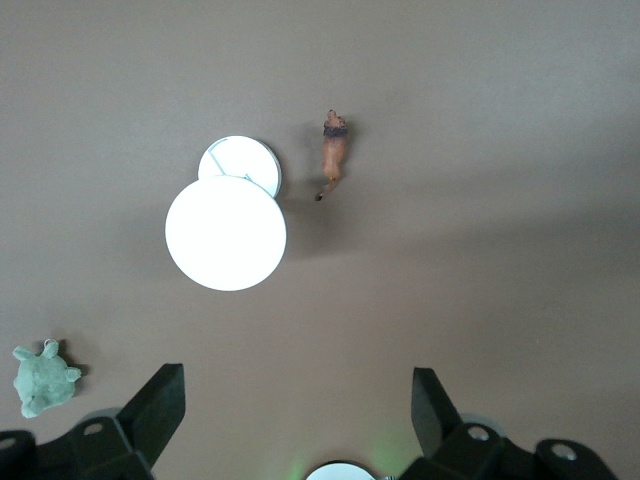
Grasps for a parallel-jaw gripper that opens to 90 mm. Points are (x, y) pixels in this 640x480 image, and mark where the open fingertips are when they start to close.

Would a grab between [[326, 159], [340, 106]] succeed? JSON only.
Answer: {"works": false, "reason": "slips"}

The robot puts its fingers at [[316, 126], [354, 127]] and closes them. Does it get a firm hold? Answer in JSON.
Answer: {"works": true}

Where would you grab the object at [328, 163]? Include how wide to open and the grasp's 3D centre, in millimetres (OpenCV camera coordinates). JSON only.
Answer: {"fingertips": [[316, 152], [351, 152]], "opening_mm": 50, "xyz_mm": [16, -130, 548]}

